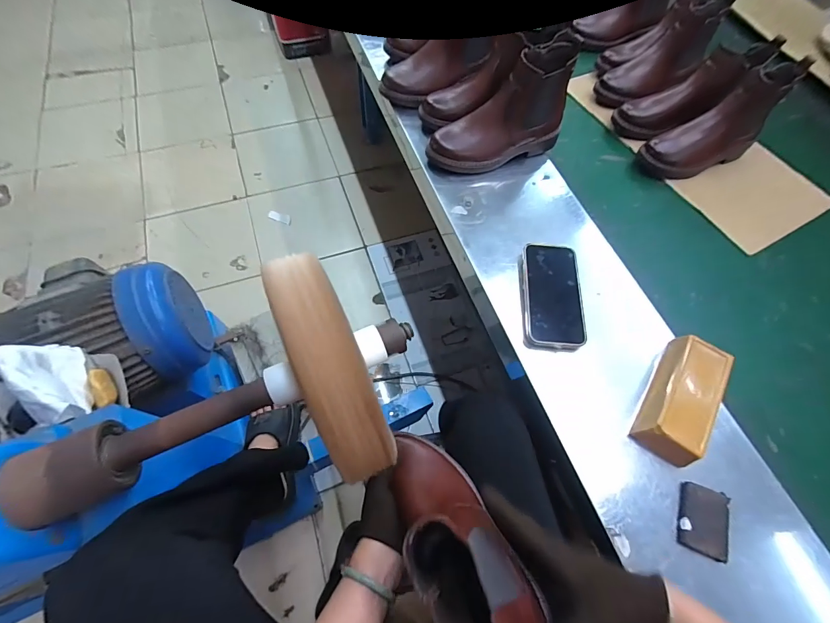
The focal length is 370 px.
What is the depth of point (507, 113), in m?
0.58
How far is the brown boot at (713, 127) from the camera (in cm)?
66.3
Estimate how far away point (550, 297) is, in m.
0.54
